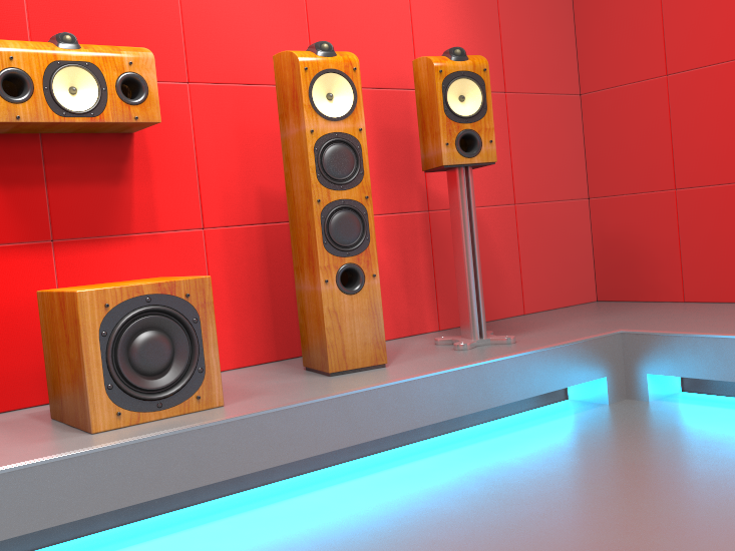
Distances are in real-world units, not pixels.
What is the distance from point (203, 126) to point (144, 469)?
4.47 ft

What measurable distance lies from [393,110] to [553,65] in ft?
3.22

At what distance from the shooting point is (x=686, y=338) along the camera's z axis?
293 cm

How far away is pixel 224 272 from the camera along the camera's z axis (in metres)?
3.14

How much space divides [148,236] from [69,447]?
3.29 ft

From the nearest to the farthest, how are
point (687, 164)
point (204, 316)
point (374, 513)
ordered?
point (374, 513), point (204, 316), point (687, 164)

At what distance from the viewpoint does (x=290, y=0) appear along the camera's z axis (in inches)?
130

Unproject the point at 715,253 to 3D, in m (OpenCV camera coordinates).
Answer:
(1.48, -0.09, 3.70)

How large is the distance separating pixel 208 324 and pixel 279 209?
92 cm

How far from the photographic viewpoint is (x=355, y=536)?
2.04 metres

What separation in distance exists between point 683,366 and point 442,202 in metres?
1.23

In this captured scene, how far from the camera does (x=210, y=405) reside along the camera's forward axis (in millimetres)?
2443

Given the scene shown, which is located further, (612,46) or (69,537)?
(612,46)

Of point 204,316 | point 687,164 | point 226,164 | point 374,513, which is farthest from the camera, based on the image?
point 687,164

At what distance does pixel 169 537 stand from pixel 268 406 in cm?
41

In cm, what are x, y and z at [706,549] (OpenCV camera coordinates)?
(67, 55, 173)

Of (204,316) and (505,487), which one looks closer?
(505,487)

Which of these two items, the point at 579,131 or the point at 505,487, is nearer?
the point at 505,487

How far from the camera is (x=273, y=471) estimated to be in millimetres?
2574

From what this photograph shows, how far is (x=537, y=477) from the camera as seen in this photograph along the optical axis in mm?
2338

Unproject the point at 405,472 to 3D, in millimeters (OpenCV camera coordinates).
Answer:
(109, 560, 2526)

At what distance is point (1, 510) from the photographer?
1.97 meters

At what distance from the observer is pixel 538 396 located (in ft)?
10.5
